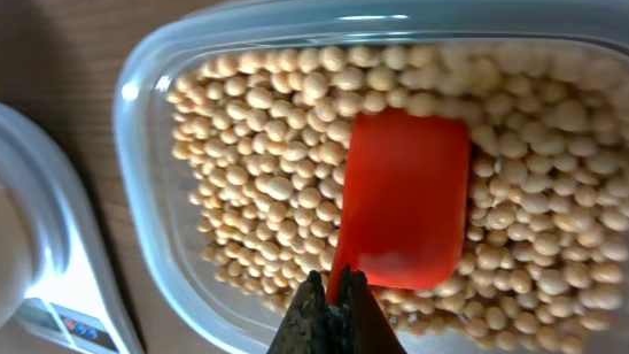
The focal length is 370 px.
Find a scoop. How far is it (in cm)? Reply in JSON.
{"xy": [402, 224], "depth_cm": 9.9}
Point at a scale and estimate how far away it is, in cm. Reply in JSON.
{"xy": [70, 312], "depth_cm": 29.5}
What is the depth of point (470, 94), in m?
0.094
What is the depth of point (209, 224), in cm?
14.0
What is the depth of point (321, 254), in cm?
12.6
